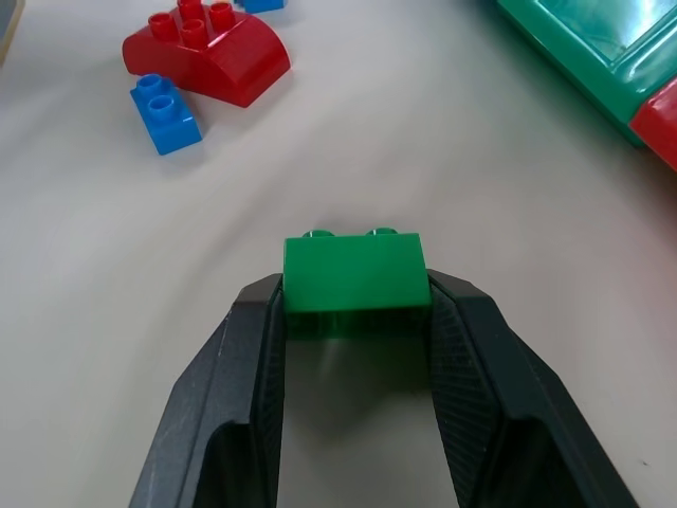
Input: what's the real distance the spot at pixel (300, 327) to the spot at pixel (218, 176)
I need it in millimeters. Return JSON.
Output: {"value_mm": 67}
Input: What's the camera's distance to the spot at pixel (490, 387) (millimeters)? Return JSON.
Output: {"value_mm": 61}
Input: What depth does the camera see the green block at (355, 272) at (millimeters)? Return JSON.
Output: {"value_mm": 88}
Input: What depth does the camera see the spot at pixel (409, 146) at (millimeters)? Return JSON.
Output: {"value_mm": 138}
